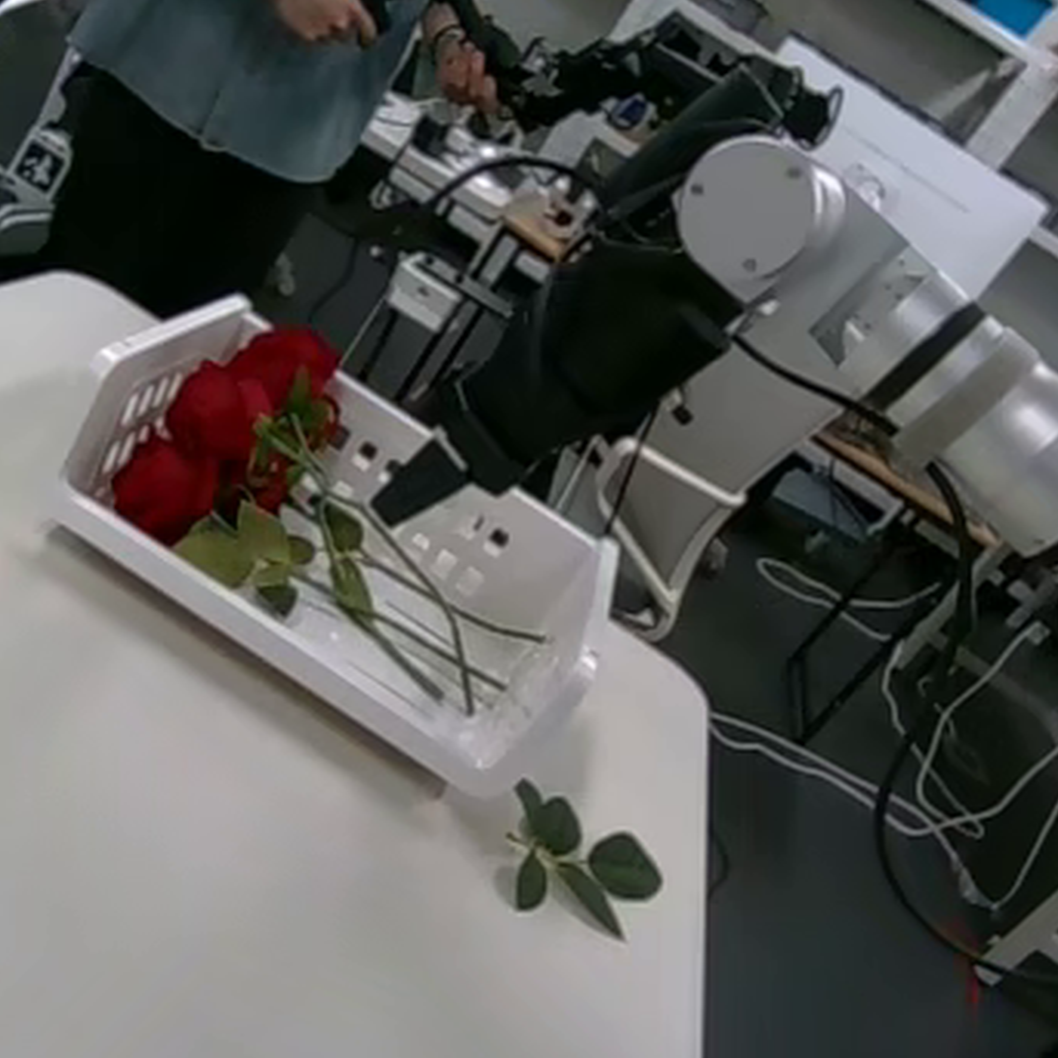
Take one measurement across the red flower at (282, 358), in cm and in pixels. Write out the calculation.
Physical size ≈ 6.0 cm
Endpoints: (257, 338), (322, 390)
Apparent size = √((322 − 257)² + (390 − 338)²) = 83 px
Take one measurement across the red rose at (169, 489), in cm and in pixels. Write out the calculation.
Physical size ≈ 5.9 cm
Endpoints: (131, 464), (205, 513)
Apparent size = √((205 − 131)² + (513 − 464)²) = 89 px
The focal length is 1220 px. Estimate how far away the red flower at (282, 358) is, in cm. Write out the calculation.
Distance from the camera = focal length × physical size / apparent size = 1220 × 6.0 / 83 = 88.2 cm
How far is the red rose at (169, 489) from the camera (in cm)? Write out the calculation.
Distance from the camera = focal length × physical size / apparent size = 1220 × 5.9 / 89 = 80.9 cm
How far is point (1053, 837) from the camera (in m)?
2.944
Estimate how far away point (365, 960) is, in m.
0.619
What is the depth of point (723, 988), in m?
2.084
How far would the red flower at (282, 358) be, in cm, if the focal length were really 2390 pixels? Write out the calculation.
Distance from the camera = focal length × physical size / apparent size = 2390 × 6.0 / 83 = 172.8 cm
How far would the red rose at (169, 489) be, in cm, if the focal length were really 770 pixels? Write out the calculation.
Distance from the camera = focal length × physical size / apparent size = 770 × 5.9 / 89 = 51.0 cm
